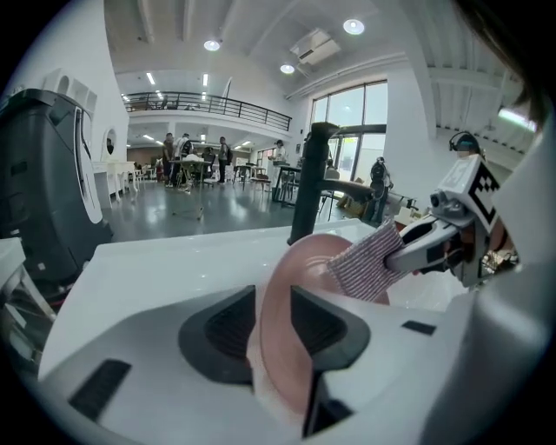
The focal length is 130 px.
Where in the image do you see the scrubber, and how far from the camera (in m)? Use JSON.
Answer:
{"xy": [368, 262], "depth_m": 0.140}

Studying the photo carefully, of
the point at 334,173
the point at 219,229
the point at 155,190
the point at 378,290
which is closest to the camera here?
the point at 378,290

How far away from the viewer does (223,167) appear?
432.1 cm

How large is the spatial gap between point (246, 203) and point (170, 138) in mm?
3140

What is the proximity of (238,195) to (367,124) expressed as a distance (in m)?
4.411

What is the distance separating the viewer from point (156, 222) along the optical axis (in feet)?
3.799

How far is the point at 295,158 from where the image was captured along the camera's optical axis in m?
5.560

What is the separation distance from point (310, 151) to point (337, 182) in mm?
60

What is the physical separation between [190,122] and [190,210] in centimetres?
457.4

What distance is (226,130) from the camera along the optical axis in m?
4.781

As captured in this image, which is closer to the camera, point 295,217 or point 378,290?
point 378,290

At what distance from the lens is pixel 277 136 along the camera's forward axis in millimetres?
5466

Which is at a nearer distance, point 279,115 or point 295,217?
point 295,217

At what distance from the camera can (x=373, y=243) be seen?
14.3 centimetres

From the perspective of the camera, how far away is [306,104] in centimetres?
451.1

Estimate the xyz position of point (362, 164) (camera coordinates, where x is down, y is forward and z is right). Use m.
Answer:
(-1.790, 3.454, 2.733)

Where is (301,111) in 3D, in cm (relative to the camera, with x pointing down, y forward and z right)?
(-495.4, 478.5, 119.2)

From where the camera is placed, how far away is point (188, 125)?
3.882 m
